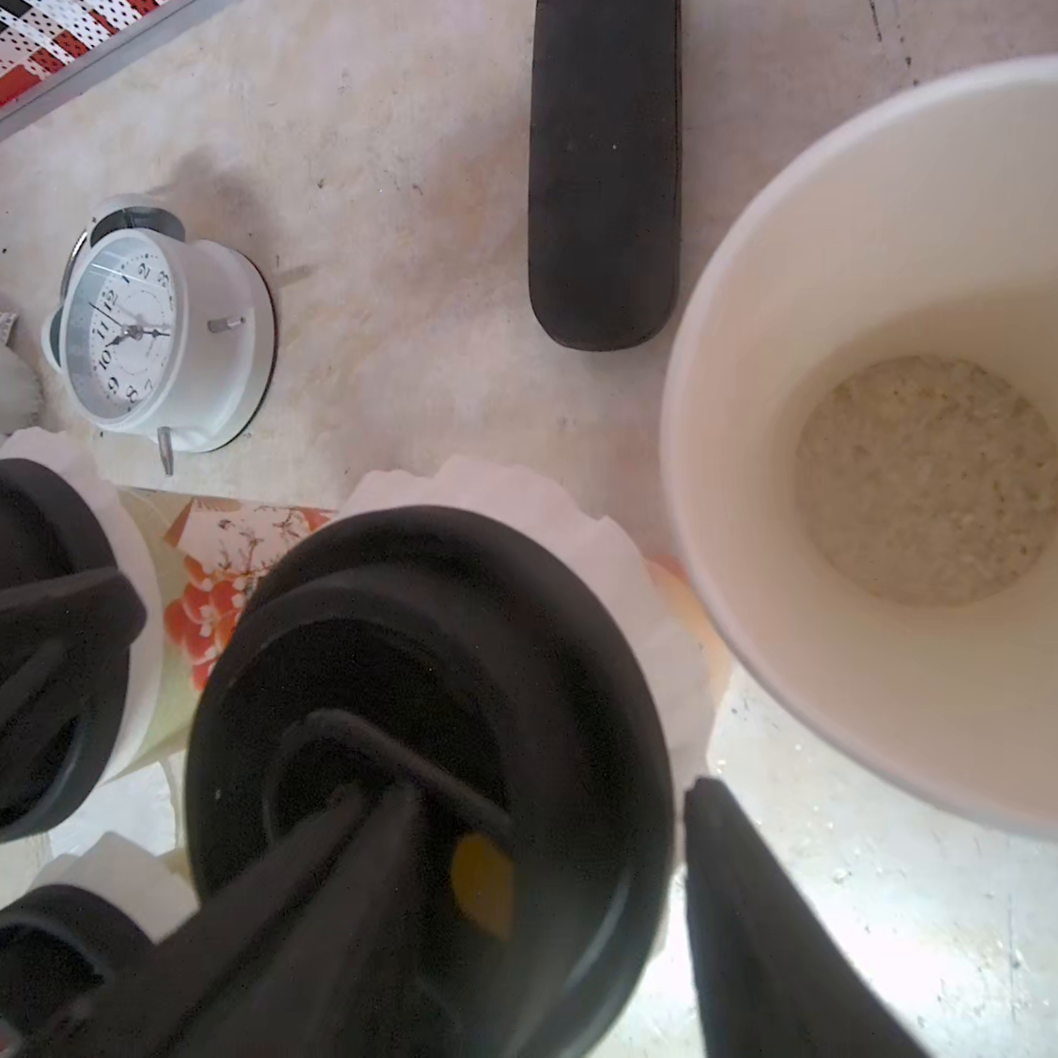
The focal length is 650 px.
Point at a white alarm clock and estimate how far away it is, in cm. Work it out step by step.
Location: (156, 336)
Endpoints: (66, 276), (261, 400)
Size in pixels = √((261 − 66)² + (400 − 276)²) = 231 px
Actual size ≈ 13.0 cm
Distance = focal length × actual size / size in pixels = 650 × 13.0 / 231 = 36.6 cm
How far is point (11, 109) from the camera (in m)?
0.525
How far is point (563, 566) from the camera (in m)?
0.101
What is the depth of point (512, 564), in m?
0.098
